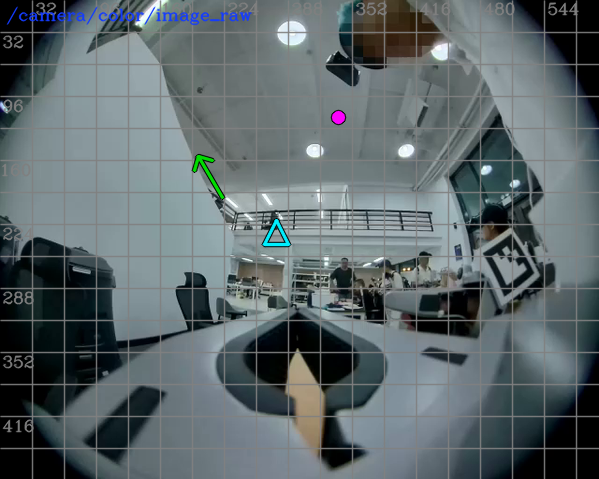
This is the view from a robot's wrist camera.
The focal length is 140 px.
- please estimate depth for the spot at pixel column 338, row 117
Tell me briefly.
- Depth: 3.20 m.
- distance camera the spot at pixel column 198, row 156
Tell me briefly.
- I'd say 4.21 m.
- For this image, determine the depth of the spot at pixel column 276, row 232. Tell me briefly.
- It's roughly 4.40 m from the lens.
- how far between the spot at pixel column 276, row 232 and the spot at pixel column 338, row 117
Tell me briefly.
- Just about 3.93 m.
